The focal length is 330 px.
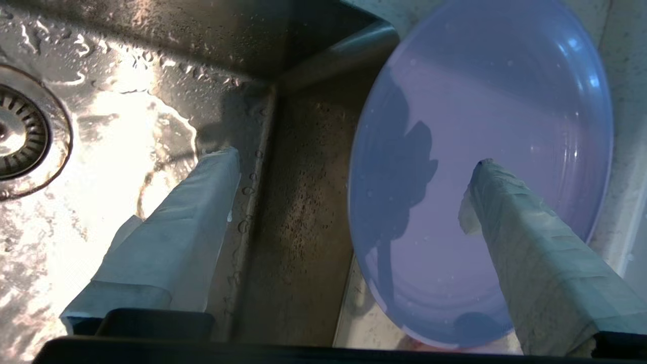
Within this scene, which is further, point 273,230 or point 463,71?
point 273,230

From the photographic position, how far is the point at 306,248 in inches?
10.56

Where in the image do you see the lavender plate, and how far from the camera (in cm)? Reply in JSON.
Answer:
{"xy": [465, 128], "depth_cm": 18.8}

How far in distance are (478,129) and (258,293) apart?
0.27 m

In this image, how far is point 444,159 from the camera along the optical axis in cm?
18.7

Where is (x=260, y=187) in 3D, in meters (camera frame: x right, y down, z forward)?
(-0.078, 0.007, 0.392)

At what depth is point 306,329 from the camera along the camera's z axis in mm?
247

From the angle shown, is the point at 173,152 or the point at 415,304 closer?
the point at 415,304

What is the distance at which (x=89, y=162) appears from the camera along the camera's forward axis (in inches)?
12.68

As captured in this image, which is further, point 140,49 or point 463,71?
point 140,49

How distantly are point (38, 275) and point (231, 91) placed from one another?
26.9 centimetres

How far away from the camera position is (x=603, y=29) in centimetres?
23.8

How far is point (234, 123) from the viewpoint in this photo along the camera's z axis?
37.6 centimetres

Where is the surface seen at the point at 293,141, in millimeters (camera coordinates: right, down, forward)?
(-32, -42, 334)

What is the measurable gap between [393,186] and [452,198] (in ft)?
0.15

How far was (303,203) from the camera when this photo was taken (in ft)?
0.94

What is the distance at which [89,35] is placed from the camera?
1.001 feet

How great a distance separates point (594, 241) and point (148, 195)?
0.40m
